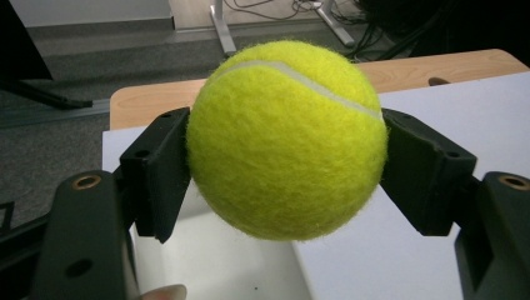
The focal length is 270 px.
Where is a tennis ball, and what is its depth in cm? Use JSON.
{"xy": [285, 133], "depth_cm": 7.6}
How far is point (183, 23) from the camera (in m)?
1.723
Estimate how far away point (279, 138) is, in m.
0.076
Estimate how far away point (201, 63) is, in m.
1.510
